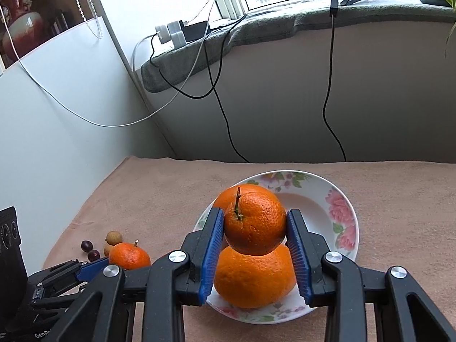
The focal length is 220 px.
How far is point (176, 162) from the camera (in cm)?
43.4
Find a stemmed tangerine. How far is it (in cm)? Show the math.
Location: (254, 228)
Edge pixels: (250, 255), (259, 192)
Size in pixels = sqrt((259 - 250)**2 + (255 - 192)**2) = 64 px
Actual size ~ 3.5 cm
Distance = focal length * actual size / size in pixels = 220 * 3.5 / 64 = 12.0 cm
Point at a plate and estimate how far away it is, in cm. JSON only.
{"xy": [337, 205], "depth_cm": 21.5}
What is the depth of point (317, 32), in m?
0.31
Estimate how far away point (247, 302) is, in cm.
14.2
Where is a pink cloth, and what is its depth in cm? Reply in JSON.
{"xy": [431, 226], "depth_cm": 17.3}
